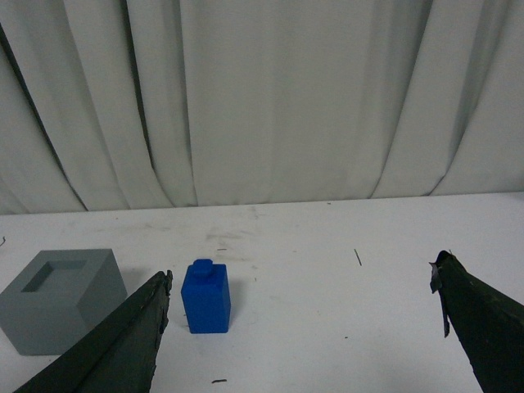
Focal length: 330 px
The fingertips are 258 mm off the tabletop.
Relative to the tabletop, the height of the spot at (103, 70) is 261 mm.
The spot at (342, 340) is 0 mm above the tabletop.
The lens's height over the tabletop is 329 mm.
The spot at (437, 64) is 251 mm above the tabletop.
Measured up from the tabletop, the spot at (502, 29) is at 292 mm.
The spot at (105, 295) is 45 mm above the tabletop.
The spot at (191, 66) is 260 mm above the tabletop.
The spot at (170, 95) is 220 mm above the tabletop.
